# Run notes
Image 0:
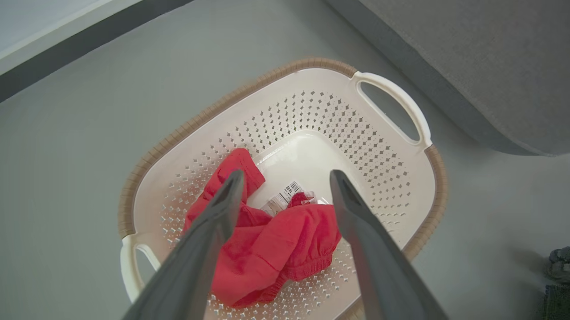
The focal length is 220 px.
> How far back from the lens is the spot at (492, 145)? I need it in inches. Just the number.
12.7
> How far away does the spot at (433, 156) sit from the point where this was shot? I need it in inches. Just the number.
8.9
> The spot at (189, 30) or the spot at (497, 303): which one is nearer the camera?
spot at (497, 303)
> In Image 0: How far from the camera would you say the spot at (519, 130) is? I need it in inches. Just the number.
10.5
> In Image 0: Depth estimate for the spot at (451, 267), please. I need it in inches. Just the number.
13.7
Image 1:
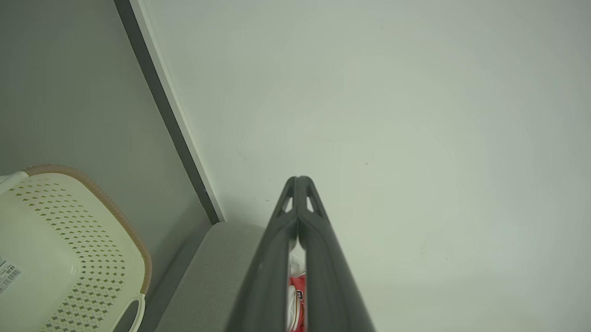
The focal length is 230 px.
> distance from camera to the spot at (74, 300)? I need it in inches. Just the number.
15.1
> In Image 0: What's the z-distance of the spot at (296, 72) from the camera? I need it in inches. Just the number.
10.3
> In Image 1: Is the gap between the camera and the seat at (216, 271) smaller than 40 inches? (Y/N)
Y
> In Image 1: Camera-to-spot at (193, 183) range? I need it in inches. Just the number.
29.6
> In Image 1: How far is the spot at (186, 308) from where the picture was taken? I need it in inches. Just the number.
20.6
